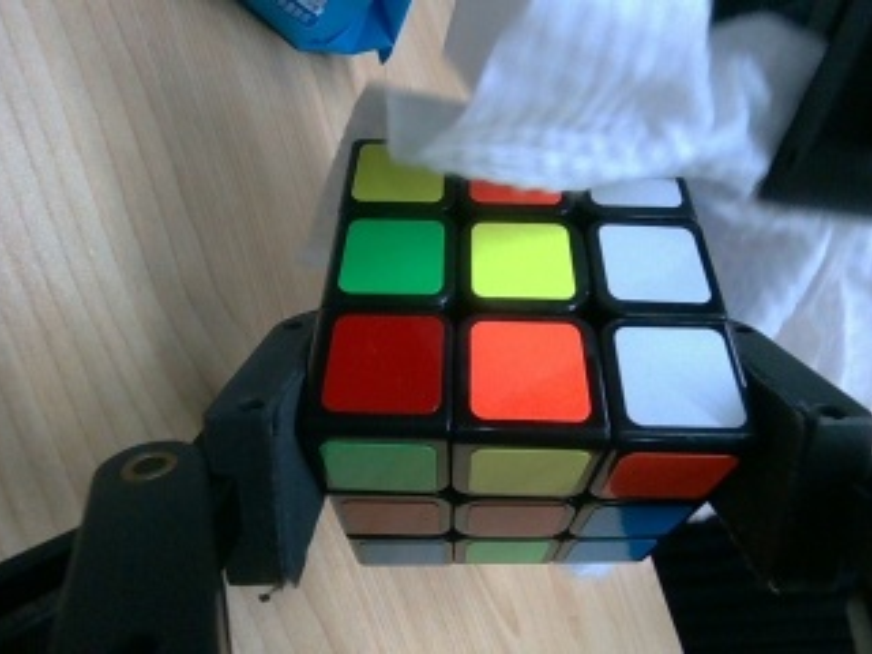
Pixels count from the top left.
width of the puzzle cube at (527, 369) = 5 cm
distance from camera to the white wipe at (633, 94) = 9 cm
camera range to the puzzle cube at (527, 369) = 7 cm
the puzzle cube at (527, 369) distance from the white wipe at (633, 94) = 5 cm
